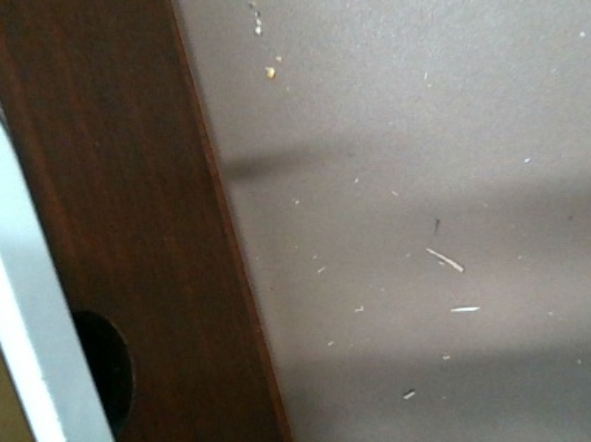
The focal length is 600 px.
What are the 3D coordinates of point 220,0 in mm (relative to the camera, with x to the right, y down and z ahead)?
(-30, -89, 249)

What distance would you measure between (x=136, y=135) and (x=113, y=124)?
0.48 inches

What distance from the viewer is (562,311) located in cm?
23.0

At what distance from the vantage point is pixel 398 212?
24.4 cm

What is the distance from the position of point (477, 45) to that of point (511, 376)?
0.435 ft

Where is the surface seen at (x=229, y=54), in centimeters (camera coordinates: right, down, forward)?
(-2.7, -6.8, 25.3)

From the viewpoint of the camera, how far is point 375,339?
0.259 m

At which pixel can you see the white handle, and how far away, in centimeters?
(17,343), 11.3 centimeters

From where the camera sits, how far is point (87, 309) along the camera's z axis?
6.67 inches

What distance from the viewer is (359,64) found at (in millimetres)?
236

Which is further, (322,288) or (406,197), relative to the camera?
(322,288)

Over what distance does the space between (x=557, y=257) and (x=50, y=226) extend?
17.9cm

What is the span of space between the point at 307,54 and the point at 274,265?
3.55 inches

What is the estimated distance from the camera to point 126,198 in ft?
0.653

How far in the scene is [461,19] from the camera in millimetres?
220

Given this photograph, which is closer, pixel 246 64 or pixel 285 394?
pixel 246 64

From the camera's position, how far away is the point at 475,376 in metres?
0.248

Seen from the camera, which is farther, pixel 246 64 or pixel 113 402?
pixel 246 64
